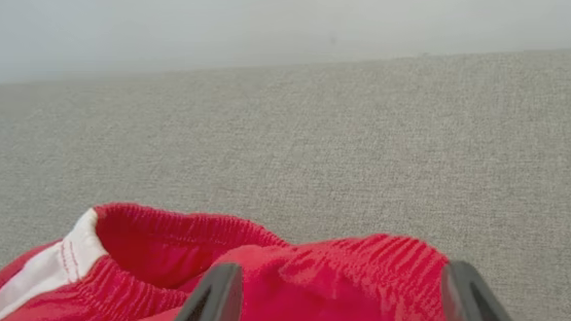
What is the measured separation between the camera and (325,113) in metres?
0.30

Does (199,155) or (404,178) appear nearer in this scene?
(404,178)

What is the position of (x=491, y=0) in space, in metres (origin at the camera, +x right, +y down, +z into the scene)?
(0.174, -0.136, 0.425)

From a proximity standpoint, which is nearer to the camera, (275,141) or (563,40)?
(275,141)

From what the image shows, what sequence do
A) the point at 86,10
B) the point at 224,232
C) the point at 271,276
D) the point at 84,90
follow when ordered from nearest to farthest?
the point at 271,276 → the point at 224,232 → the point at 84,90 → the point at 86,10

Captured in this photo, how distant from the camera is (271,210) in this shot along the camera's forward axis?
0.25 metres

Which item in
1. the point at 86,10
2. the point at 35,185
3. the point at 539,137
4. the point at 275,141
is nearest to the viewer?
the point at 539,137

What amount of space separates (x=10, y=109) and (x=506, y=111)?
37.0 centimetres

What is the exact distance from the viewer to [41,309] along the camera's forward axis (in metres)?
0.18

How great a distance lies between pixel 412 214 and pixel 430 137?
0.06 meters

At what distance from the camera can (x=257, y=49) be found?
1.778 ft

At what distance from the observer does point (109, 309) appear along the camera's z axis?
174 mm

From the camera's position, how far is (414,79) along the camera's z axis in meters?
0.31

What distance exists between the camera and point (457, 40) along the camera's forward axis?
46.0cm

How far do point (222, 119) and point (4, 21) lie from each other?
429 millimetres

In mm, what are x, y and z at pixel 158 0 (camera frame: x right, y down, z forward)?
(-122, -156, 540)

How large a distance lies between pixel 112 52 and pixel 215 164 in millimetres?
374

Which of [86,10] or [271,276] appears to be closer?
[271,276]

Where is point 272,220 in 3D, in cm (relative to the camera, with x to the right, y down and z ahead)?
(-0.6, 2.9, 24.4)

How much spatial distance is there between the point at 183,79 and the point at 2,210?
0.15 metres

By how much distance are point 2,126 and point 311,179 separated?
266 mm

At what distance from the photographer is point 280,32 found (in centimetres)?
51.8

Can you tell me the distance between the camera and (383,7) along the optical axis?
0.47 metres
